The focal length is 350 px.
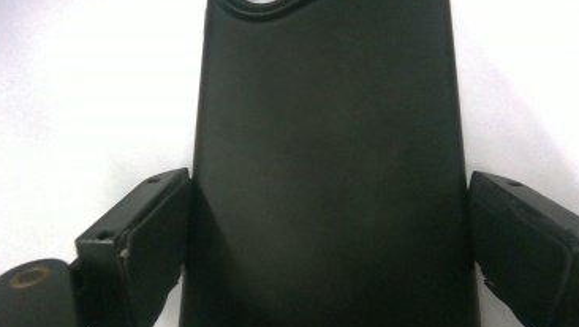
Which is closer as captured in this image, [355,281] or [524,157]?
[355,281]

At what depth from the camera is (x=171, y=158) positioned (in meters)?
0.105

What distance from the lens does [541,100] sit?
10.9 centimetres

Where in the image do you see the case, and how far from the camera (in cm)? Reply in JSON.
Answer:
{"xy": [329, 179], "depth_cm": 8.5}

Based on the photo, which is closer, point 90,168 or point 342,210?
point 342,210

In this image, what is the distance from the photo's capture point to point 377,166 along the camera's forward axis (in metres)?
0.085

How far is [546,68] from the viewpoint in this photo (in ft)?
0.366

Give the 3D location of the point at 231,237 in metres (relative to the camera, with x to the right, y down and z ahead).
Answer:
(-0.014, 0.018, 0.084)

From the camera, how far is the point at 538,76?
11.1 centimetres

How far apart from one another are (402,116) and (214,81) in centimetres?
5.0

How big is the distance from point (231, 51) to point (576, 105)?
0.356ft

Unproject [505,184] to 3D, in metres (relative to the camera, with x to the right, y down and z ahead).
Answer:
(0.049, 0.005, 0.076)

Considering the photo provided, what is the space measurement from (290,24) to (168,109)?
47 millimetres

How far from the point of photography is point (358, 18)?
0.092 meters

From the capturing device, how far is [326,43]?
0.091 metres

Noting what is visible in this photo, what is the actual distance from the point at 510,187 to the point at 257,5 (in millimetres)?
77

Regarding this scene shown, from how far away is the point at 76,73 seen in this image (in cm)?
11.3
